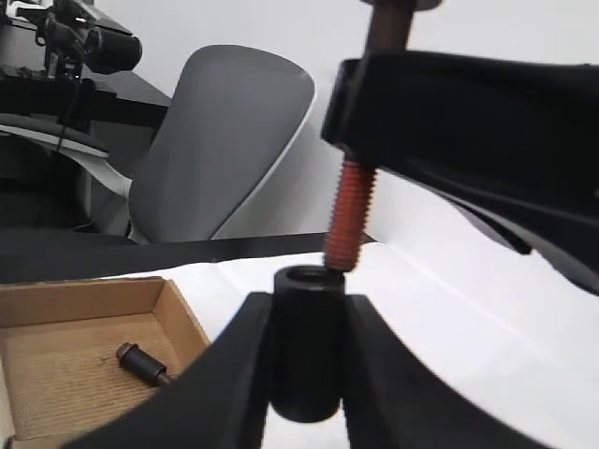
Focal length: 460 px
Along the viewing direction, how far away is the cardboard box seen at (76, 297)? around 16.4 in
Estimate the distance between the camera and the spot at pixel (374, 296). around 26.0 in
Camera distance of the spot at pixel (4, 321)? around 15.1 in
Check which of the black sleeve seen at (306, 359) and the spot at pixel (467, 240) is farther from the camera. the spot at pixel (467, 240)
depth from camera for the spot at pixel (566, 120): around 3.7 in
